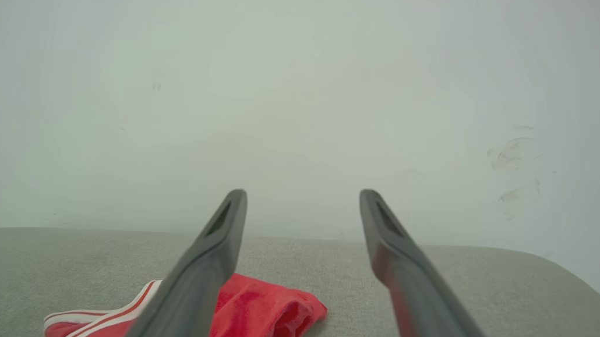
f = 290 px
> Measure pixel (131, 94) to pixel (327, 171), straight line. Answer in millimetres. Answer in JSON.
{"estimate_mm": 464}
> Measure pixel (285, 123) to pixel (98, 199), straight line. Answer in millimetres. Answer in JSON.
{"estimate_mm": 526}
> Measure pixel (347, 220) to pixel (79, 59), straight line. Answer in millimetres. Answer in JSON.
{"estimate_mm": 699}
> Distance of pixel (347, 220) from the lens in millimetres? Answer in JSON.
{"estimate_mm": 649}
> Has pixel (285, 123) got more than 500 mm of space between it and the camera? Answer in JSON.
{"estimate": true}
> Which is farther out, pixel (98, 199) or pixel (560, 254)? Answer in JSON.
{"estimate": "pixel (98, 199)"}
